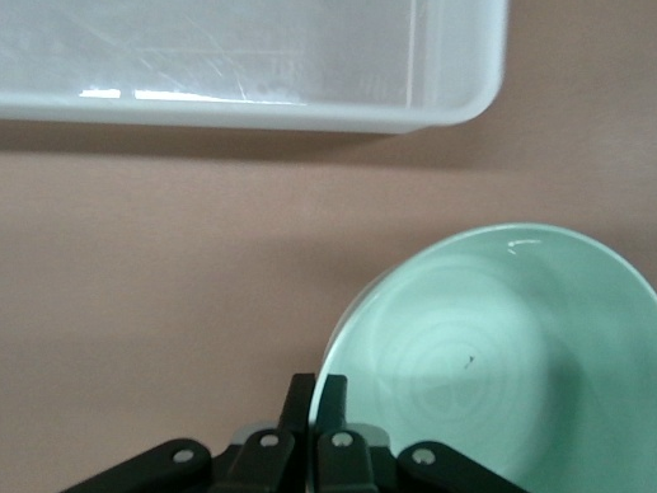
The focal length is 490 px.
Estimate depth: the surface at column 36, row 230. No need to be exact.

256 millimeters.

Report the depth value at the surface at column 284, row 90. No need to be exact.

245 millimeters.

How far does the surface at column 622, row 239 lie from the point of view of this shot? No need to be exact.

245 millimeters.

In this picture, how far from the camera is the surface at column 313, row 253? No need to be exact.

251 millimeters.

